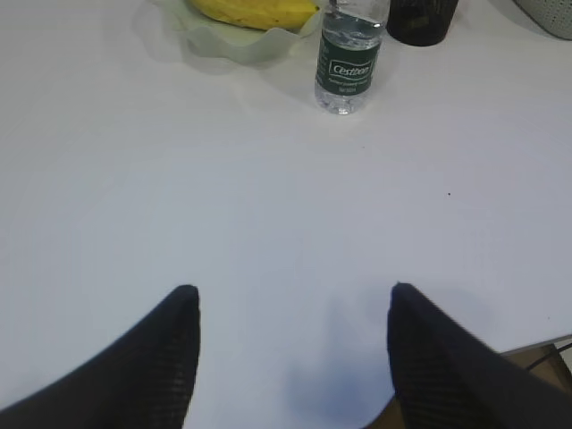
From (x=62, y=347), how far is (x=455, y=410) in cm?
31.8

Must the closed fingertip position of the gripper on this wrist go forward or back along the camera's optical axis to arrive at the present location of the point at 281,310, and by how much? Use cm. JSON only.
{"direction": "forward", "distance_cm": 22.4}

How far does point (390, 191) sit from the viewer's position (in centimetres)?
41.8

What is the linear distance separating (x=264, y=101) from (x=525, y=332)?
12.99 inches

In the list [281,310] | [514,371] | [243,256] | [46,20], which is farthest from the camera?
[46,20]

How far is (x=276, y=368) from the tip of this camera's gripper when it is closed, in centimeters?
21.8

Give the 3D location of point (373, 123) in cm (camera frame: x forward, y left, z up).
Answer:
(47.2, -9.3, 8.2)

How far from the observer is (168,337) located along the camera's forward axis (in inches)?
3.60

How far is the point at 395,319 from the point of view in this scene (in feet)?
0.371

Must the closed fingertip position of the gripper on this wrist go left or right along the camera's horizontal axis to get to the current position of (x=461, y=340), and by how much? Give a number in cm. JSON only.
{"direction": "right", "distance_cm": 3.3}

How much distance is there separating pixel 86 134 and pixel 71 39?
0.167m

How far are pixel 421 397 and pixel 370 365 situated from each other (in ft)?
0.791

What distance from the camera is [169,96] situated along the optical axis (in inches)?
19.04

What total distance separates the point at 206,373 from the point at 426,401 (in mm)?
251

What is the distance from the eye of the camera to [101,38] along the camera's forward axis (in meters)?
0.540

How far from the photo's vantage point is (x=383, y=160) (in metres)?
0.442

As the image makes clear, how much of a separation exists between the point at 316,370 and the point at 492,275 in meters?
0.169

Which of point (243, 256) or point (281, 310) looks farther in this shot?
point (243, 256)

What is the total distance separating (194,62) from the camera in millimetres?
522

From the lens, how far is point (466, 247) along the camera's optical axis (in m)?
0.386

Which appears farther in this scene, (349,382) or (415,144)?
(415,144)

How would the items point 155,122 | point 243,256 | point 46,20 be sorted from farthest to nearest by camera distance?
point 46,20
point 155,122
point 243,256

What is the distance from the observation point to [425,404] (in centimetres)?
9.5

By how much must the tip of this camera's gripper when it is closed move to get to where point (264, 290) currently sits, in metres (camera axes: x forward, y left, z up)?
(0.234, 0.020, -0.041)

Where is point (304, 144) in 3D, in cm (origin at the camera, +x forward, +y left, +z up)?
(45.0, -1.8, 5.7)

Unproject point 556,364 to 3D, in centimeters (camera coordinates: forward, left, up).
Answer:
(34.6, -21.1, -12.8)

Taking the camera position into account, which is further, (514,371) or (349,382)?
(349,382)
